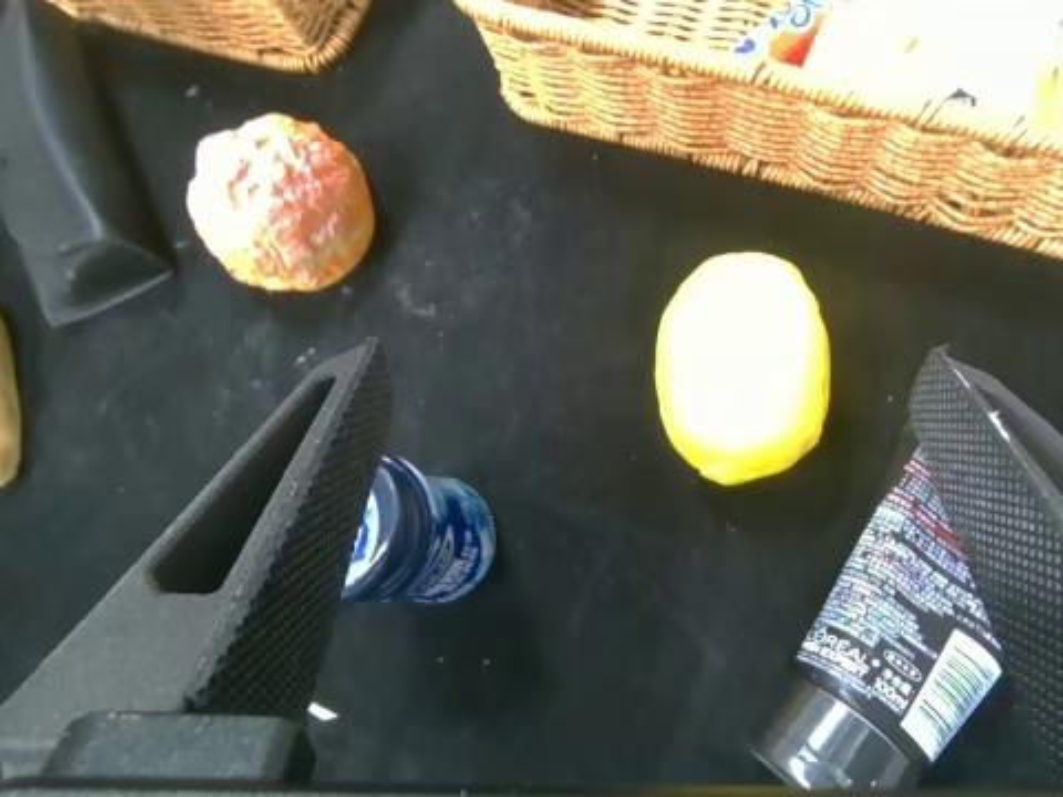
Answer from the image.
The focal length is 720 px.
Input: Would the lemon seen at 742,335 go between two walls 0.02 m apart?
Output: No.
